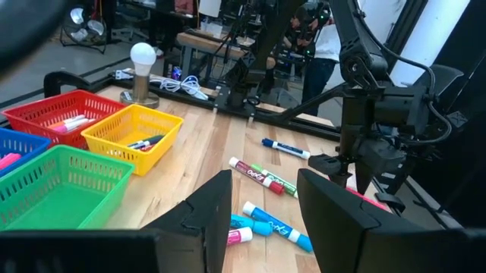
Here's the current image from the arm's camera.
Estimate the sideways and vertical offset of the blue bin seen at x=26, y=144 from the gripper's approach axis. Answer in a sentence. Shift 315 mm left and 68 mm down.
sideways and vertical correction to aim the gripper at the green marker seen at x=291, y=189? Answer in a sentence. That's 76 mm right and 192 mm down.
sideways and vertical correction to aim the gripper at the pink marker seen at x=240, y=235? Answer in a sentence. That's 17 mm left and 183 mm down.
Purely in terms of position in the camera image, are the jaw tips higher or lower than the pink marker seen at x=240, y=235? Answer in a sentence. In the camera image, the jaw tips appear higher than the pink marker seen at x=240, y=235.
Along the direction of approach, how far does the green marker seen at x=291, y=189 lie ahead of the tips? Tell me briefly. 304 mm or so.
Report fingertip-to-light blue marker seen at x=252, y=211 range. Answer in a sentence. That's about 288 mm.
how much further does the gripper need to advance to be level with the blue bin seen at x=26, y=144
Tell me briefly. 218 mm from the fingertips.
